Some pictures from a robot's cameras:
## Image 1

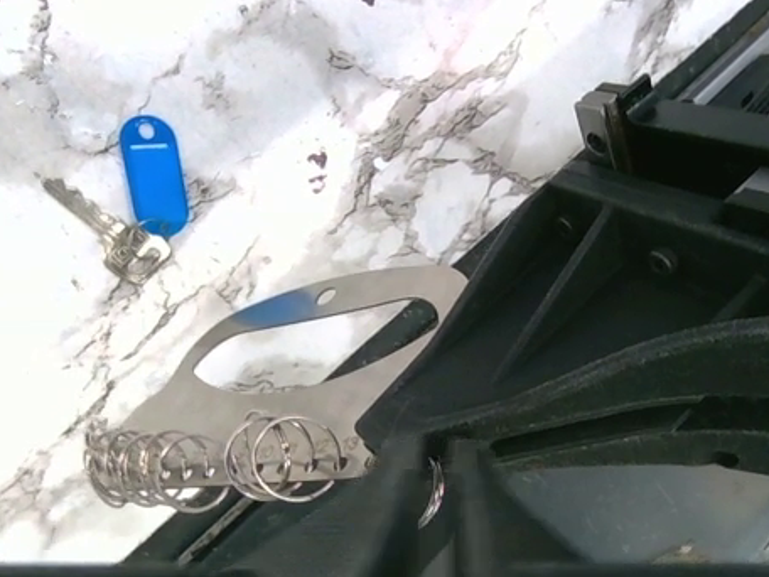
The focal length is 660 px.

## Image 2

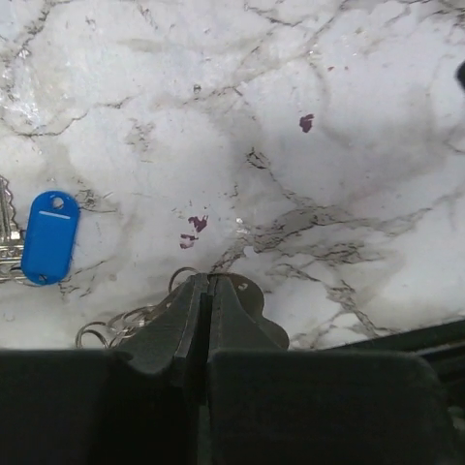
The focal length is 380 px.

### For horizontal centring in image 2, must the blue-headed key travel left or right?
right

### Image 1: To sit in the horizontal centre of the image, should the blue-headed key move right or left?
right

